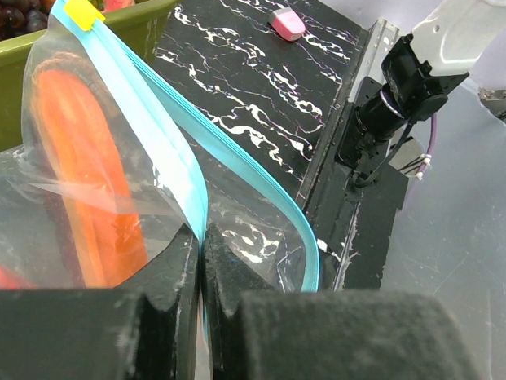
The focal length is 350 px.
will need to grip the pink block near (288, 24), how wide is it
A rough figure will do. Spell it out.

six centimetres

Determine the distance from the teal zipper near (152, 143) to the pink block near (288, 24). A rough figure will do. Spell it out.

fifty-three centimetres

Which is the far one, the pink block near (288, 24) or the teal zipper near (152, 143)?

the pink block

